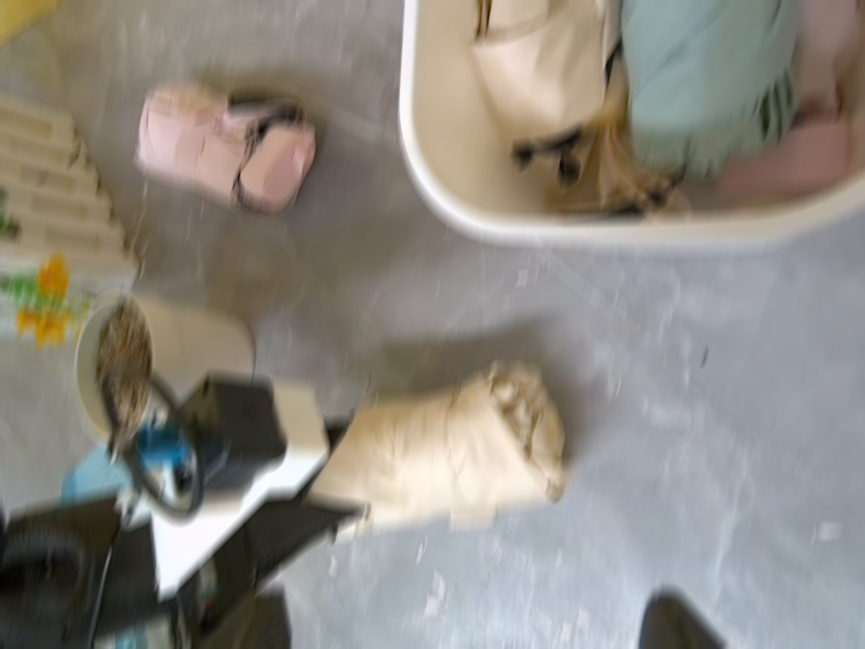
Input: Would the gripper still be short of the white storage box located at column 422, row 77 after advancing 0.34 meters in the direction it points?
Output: no
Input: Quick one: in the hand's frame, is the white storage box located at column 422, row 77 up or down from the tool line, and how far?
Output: up 0.071 meters
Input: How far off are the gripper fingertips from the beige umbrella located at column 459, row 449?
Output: approx. 0.177 meters
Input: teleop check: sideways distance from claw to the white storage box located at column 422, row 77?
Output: left 0.014 meters
